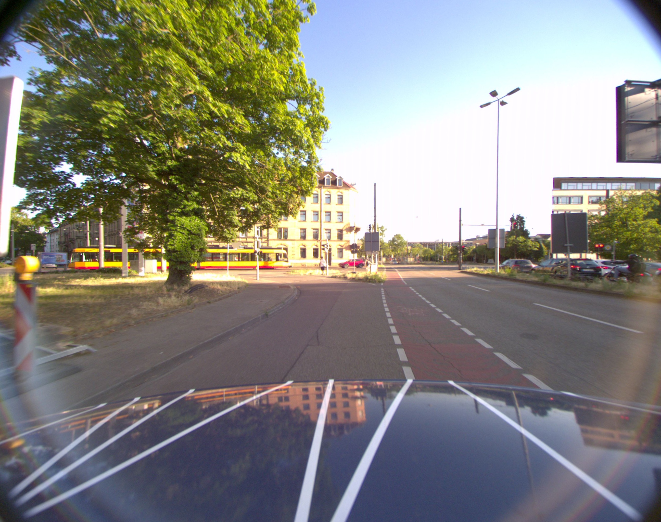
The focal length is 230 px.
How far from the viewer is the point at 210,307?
754 centimetres

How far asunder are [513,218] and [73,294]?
88.0 metres

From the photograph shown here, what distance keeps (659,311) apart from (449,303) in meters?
5.44

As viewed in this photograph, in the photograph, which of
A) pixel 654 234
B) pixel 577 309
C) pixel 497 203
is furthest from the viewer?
pixel 654 234

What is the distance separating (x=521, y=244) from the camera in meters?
58.5

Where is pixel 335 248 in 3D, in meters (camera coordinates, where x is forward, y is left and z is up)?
(44.47, -0.81, 2.90)

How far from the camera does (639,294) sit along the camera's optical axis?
26.3 ft

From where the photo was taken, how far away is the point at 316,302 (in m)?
9.41

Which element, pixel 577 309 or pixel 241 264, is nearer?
pixel 577 309

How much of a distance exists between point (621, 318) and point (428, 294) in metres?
5.64

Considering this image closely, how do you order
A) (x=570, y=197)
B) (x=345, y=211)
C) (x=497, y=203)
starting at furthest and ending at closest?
(x=570, y=197) > (x=345, y=211) > (x=497, y=203)

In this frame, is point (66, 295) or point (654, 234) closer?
point (66, 295)

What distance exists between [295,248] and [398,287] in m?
31.5

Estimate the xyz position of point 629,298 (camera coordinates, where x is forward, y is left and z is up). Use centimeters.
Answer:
(777, -997, -116)

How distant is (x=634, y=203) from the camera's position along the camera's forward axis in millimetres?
24941

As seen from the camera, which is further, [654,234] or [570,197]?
[570,197]

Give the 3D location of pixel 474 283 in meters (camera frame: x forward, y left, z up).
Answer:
(14.67, -9.02, -1.28)

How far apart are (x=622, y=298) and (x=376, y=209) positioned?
2141 cm

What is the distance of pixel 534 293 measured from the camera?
10430 mm

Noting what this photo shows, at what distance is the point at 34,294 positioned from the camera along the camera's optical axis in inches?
340

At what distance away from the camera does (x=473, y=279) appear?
17142 millimetres

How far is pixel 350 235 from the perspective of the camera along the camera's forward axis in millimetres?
44971

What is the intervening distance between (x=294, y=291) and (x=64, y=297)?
8278mm
